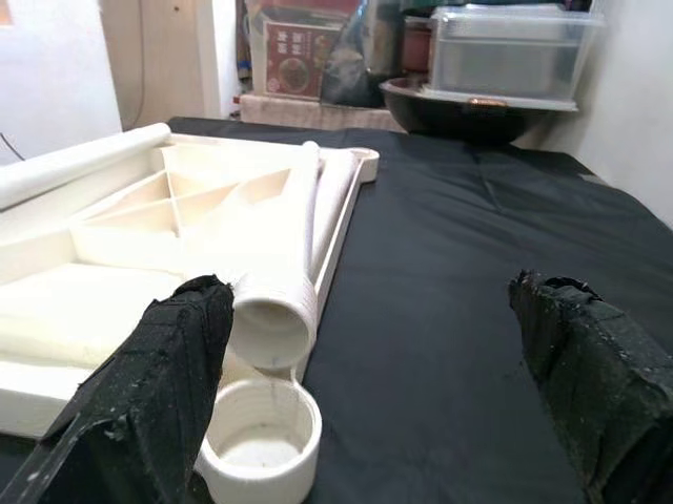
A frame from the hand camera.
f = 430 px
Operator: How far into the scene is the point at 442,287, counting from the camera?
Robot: It's about 14.1 inches away.
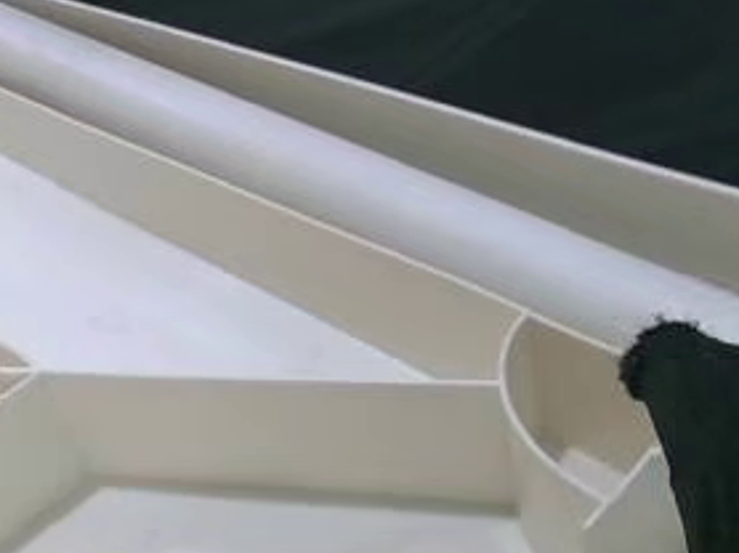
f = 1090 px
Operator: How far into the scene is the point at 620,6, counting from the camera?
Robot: It's about 14.9 inches away.
